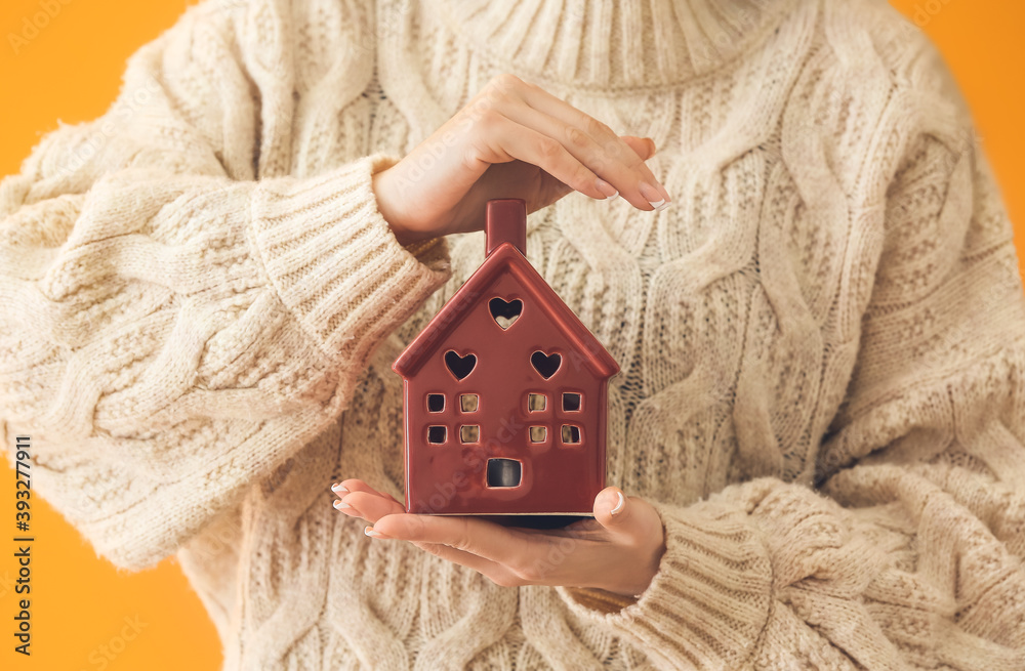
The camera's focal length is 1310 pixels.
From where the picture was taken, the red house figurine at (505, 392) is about 27.0 inches away.
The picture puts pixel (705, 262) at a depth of 34.7 inches.
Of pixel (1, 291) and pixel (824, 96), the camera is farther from pixel (824, 96).
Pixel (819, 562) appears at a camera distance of 31.5 inches.
